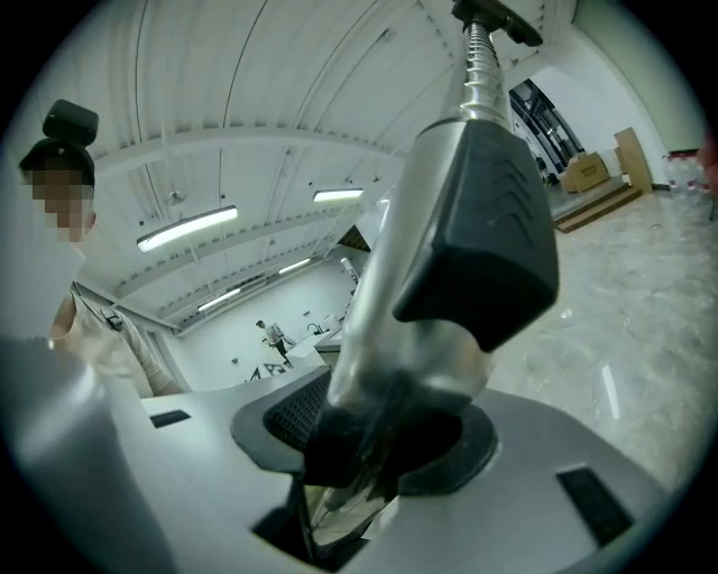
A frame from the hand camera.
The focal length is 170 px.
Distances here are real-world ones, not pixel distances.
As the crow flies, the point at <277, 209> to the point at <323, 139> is 1.48 meters.
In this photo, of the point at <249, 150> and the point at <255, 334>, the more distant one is the point at <255, 334>.
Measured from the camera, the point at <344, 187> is 3.20 meters away.
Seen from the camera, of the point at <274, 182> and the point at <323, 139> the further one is the point at <274, 182>.
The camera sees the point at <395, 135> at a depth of 2.26 meters.
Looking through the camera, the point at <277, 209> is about 2.62 meters away.
